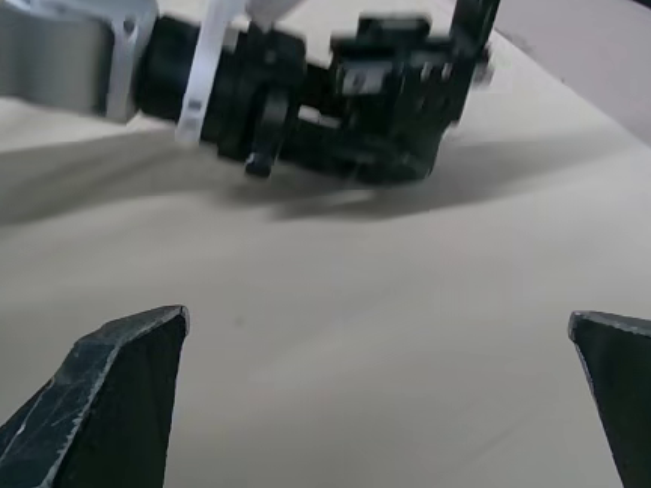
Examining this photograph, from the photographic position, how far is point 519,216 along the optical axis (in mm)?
298

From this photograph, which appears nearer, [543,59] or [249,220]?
[249,220]

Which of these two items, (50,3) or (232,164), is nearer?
(50,3)

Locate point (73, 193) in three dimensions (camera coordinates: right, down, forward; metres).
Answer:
(-0.123, -0.025, 0.294)

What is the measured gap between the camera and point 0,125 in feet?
1.085

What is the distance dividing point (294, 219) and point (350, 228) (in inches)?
1.07

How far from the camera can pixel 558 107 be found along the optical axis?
0.378 m

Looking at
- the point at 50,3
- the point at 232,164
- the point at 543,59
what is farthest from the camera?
the point at 543,59

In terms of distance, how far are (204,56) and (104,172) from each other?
3.46 inches

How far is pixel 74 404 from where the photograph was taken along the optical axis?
0.066m

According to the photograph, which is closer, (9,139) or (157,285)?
(157,285)

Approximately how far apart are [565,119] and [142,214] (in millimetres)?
259

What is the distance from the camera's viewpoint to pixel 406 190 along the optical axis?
1.012 feet

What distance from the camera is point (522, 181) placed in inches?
12.56

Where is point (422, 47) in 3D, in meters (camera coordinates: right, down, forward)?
(0.043, -0.087, 0.264)

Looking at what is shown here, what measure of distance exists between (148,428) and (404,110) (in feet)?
0.709

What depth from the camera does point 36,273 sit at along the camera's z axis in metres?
0.258

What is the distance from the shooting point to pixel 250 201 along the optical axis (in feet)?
0.973

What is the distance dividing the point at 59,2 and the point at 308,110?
0.117m

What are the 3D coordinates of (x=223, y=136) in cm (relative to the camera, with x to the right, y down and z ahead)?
(-4.6, -5.0, 27.7)

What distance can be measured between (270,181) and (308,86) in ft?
0.175

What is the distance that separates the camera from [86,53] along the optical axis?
0.263 meters

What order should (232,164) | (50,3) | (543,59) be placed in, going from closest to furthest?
(50,3)
(232,164)
(543,59)
